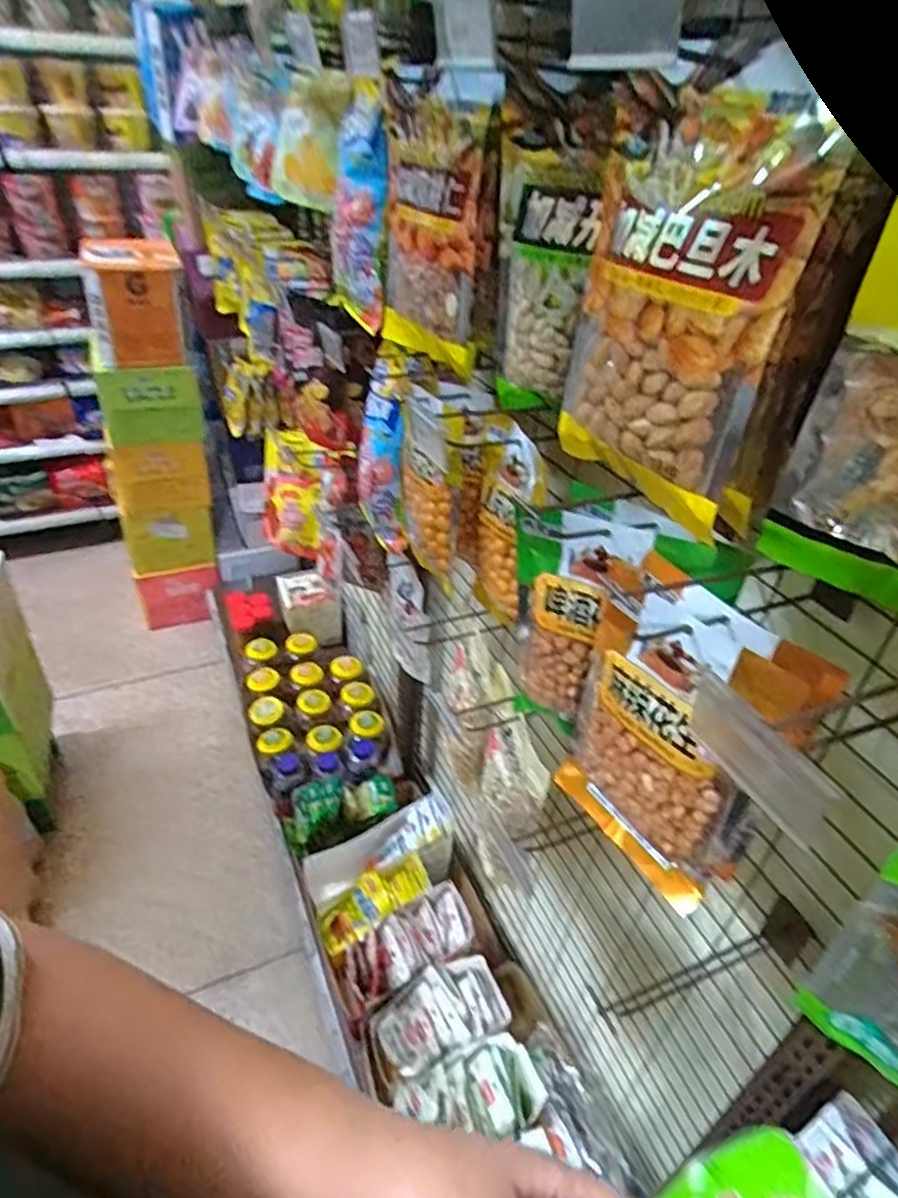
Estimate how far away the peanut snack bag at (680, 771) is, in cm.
52.3
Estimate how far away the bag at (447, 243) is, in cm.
68.8
